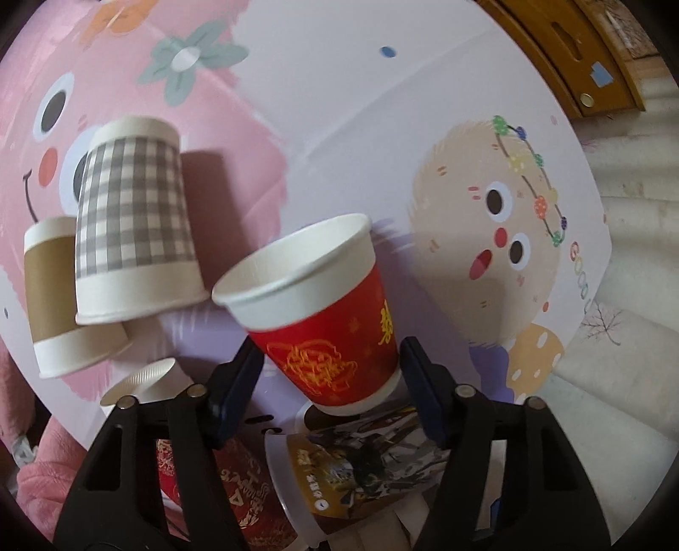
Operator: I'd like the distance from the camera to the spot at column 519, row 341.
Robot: About 21.2cm
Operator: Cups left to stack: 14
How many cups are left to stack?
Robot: 14 cups
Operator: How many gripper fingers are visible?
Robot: Two fingers
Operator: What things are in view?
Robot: Several paper cups, a cloth with cartoon faces, a brown object at the top right, whitish fabric, pink fabric and a black gripper are in view.
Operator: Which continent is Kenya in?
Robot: Kenya is in Africa.
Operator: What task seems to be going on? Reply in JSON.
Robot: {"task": "picking up a paper cup"}
